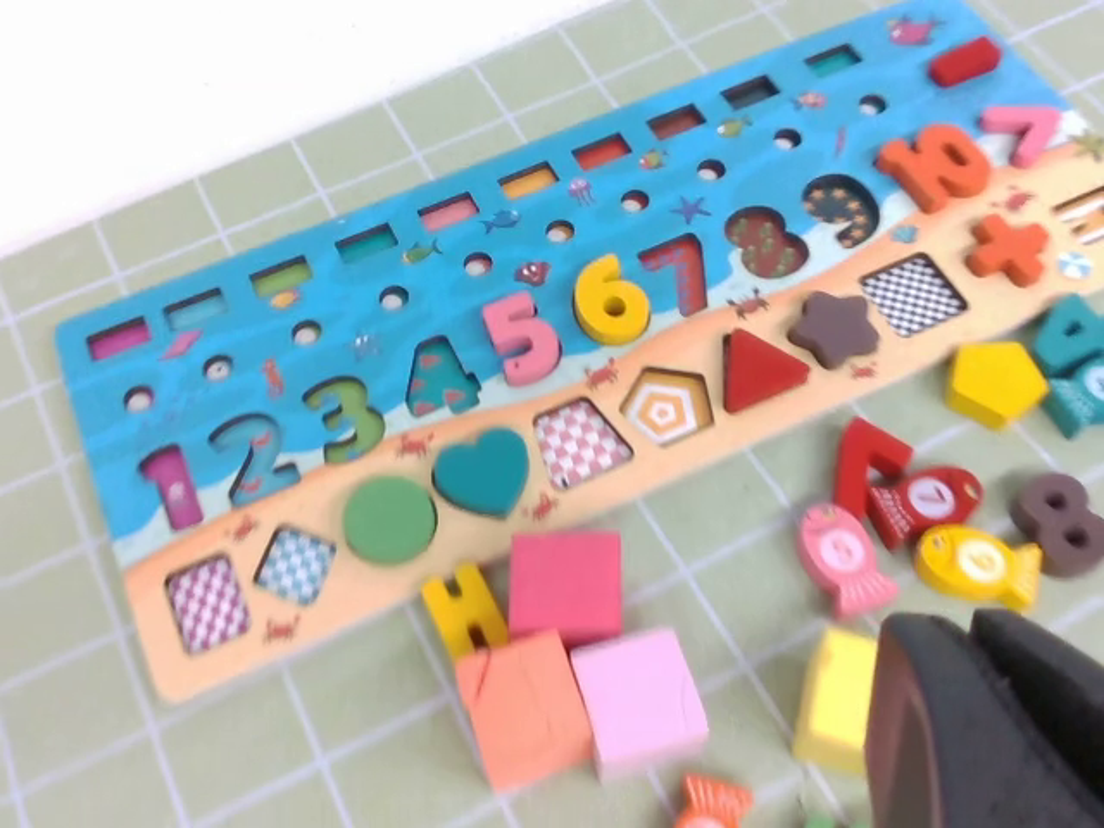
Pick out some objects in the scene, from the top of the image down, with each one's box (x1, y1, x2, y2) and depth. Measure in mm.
- wooden puzzle board: [0, 2, 1104, 826]; 356 mm
- pink toy fish: [890, 16, 942, 47]; 506 mm
- pink block: [982, 107, 1061, 167]; 466 mm
- orange block: [876, 124, 992, 214]; 454 mm
- orange block: [966, 214, 1049, 288]; 429 mm
- yellow number six: [574, 254, 650, 345]; 431 mm
- red toy fish: [514, 262, 550, 286]; 440 mm
- red triangle piece: [724, 329, 809, 414]; 409 mm
- yellow block: [947, 342, 1049, 430]; 400 mm
- green heart piece: [433, 428, 530, 518]; 387 mm
- red toy fish: [869, 466, 983, 550]; 374 mm
- brown number eight: [1011, 473, 1104, 578]; 373 mm
- pink toy fish: [799, 504, 899, 619]; 367 mm
- yellow toy fish: [916, 524, 1042, 612]; 363 mm
- pink block: [509, 531, 623, 647]; 342 mm
- yellow block: [421, 564, 509, 662]; 364 mm
- pink block: [571, 628, 709, 780]; 322 mm
- yellow block: [794, 628, 876, 775]; 316 mm
- orange block: [455, 631, 593, 792]; 322 mm

